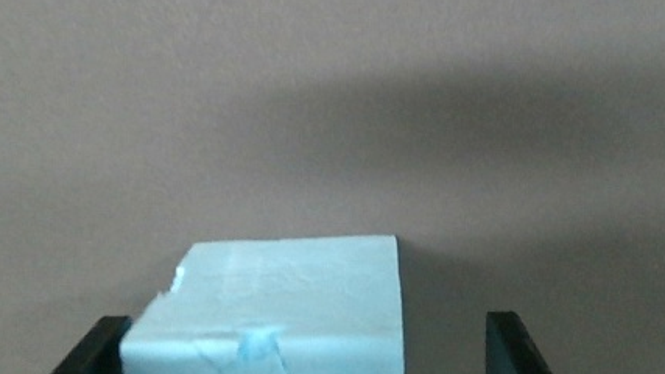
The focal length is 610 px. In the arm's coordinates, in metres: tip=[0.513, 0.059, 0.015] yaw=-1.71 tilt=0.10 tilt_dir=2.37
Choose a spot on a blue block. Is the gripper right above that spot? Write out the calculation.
Blue block: pixel (267, 368)
Spot straight below the gripper: (312, 353)
Offset right in the image ≈ -0.005 m
Offset up in the image ≈ 0.019 m (as if seen from straight overhead; perspective puts the point's pixel below the landing spot)
Image right, in the arm's axes = (cos(yaw), sin(yaw)) = (cos(-1.71), sin(-1.71)) = (-0.139, -0.990)
Image up, in the arm's axes = (-sin(yaw), cos(yaw)) = (0.990, -0.139)
Move = offset right × image right + offset up × image up = -0.005 × (-0.139, -0.990) + 0.019 × (0.990, -0.139) = (0.020, 0.002) m
New position = tip + move = (0.513, 0.059) + (0.020, 0.002) = (0.533, 0.061) m
Length of the move = √(0.020² + 0.002²) = 0.02010 m
Lined up (within 0.02 m)? 0.02010 ≥ 0.02, so no
